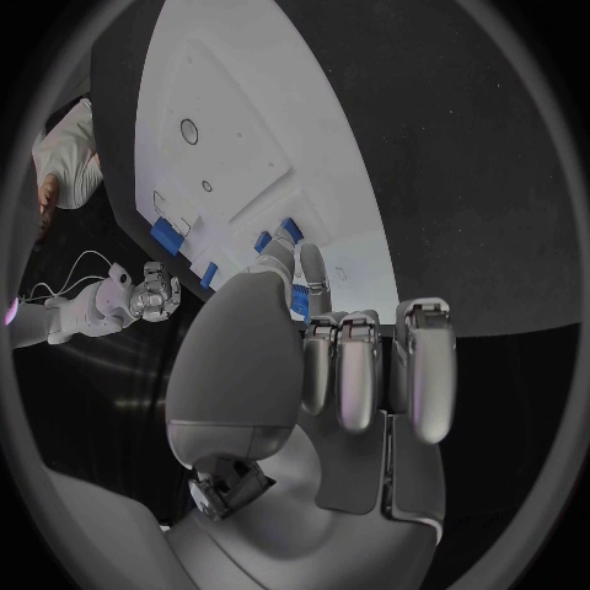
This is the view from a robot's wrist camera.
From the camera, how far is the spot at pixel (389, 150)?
85 mm
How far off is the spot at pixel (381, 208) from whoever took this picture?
119 mm
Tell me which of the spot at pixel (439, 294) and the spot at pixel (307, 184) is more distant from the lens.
The spot at pixel (439, 294)
